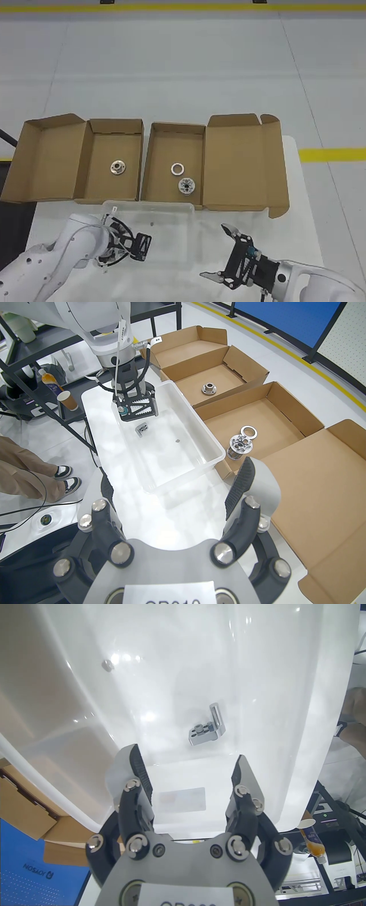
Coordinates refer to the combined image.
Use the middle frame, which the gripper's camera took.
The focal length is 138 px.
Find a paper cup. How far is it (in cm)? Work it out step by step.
Location: (67, 400)
Opposite edges: (61, 392), (76, 409)
Size in pixels = √((76 - 61)² + (409 - 392)²) = 23 px
Physical size ≈ 14.6 cm
Depth = focal length · physical size / size in pixels = 138 · 14.6 / 23 = 87.6 cm
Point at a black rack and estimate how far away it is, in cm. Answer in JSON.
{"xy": [43, 342], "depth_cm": 52.9}
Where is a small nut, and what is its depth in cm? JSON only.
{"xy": [177, 440], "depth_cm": 42.5}
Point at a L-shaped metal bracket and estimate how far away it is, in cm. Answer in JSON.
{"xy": [142, 429], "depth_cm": 44.6}
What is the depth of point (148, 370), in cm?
61.9
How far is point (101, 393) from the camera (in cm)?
56.5
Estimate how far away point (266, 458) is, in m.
0.32
